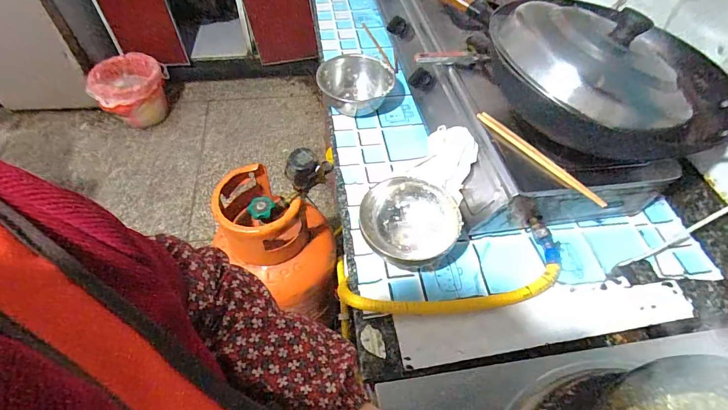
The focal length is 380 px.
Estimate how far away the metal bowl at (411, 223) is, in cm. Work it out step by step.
Edge pixels: (358, 221), (463, 221)
Physical size: about 16.4 cm
Size in pixels = 463 - 358 = 105 px
Distance = focal length * physical size / size in pixels = 380 * 16.4 / 105 = 59.4 cm
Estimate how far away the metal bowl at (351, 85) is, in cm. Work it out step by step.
Edge pixels: (315, 78), (395, 78)
Physical size: about 17.5 cm
Size in pixels = 395 - 315 = 80 px
Distance = focal length * physical size / size in pixels = 380 * 17.5 / 80 = 83.1 cm
